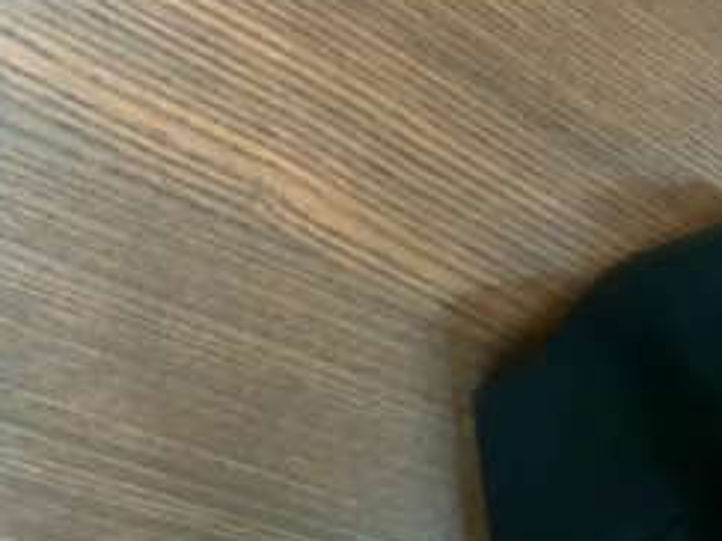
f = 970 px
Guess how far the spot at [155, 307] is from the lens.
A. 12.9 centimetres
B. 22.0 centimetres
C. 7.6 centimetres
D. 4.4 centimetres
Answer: B
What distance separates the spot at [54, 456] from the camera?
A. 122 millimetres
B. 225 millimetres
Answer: B
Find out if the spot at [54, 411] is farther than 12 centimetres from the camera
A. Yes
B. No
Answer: A
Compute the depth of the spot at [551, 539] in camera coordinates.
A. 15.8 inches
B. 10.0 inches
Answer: B
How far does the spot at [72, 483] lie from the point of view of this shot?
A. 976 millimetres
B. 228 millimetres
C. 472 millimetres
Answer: B
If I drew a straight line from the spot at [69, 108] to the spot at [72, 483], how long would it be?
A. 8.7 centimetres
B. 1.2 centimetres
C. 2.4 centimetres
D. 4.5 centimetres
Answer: A
